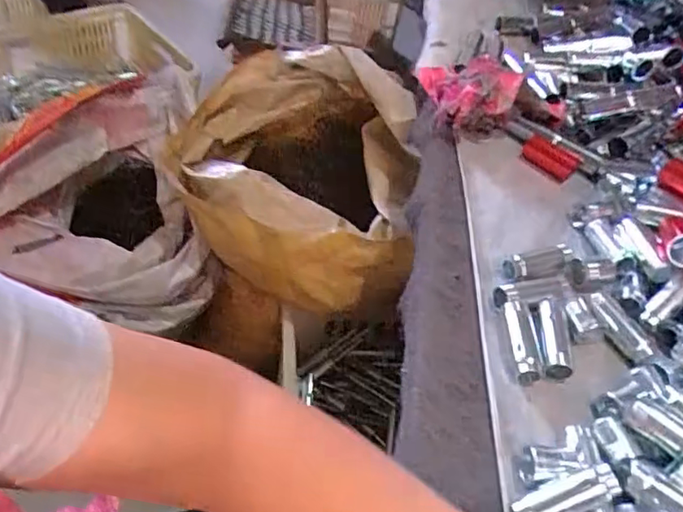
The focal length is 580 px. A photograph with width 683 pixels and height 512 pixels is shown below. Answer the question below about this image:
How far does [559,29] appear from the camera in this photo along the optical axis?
0.924 meters

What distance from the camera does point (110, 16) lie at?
4.785 ft

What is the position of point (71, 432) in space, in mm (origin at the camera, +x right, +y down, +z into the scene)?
(-120, 79, 255)

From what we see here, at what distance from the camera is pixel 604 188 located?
0.641 m

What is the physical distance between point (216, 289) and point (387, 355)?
0.962 feet

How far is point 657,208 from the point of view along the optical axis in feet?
1.995

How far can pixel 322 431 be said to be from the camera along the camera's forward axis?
0.324 meters

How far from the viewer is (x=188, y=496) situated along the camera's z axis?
31.9 centimetres

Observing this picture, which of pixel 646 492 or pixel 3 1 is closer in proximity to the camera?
pixel 646 492

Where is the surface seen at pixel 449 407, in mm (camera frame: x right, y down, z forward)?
(84, 118, 452)

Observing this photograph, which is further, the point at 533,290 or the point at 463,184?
the point at 463,184

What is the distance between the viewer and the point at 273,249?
766mm

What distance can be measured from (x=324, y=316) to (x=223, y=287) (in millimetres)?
169

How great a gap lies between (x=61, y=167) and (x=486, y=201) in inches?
25.86

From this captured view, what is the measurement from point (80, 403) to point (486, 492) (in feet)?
0.959

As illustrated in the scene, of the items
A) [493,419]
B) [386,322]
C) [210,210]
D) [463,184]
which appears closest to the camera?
[493,419]

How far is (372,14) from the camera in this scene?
170.3 centimetres

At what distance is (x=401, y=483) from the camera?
0.319 meters

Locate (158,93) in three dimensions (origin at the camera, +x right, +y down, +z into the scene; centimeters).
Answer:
(-32.7, -29.0, 102.0)

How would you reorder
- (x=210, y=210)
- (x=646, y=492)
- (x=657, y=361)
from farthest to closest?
1. (x=210, y=210)
2. (x=657, y=361)
3. (x=646, y=492)

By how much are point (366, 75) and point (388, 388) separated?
47.3cm

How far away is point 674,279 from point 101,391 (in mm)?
506

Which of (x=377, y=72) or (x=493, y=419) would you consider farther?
(x=377, y=72)
